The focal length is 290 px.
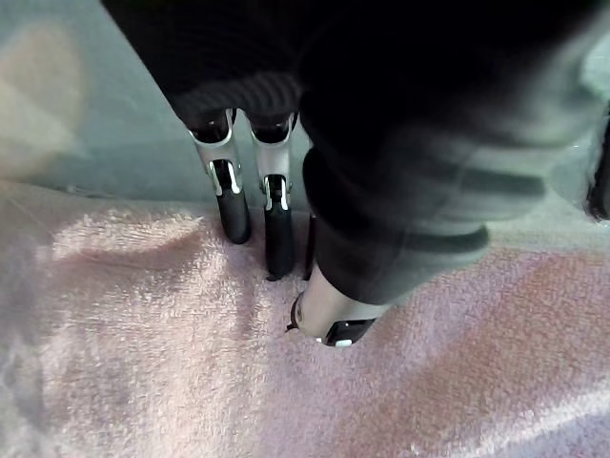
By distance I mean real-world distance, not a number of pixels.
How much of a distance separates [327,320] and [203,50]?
7.9 cm

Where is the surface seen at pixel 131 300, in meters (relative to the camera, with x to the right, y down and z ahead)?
(-0.080, 0.026, 0.127)

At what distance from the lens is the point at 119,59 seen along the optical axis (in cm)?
11.8

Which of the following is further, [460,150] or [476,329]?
[476,329]

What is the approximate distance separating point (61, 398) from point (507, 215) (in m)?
0.17

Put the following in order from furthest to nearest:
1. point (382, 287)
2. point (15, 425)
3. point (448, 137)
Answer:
point (15, 425)
point (382, 287)
point (448, 137)

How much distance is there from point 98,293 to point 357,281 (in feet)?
0.39

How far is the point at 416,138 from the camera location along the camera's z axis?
0.151ft

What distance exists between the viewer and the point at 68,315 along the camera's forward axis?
0.400 ft

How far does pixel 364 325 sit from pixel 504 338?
5.8 centimetres

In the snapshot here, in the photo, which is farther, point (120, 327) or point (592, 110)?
point (120, 327)

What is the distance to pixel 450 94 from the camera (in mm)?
42

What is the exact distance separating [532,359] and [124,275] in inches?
6.67

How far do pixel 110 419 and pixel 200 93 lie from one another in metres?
0.13

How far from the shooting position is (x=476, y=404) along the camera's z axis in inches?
4.19

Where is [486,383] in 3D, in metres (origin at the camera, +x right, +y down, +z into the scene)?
(0.065, 0.053, 0.107)

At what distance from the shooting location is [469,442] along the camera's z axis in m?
0.10

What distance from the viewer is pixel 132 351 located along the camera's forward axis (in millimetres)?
124

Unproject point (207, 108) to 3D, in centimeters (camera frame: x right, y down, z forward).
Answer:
(-2.7, -3.4, 7.3)

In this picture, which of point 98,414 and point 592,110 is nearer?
point 592,110

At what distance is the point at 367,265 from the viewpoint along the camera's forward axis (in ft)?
0.21

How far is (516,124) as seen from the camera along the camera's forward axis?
44mm

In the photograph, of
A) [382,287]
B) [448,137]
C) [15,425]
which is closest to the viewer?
[448,137]
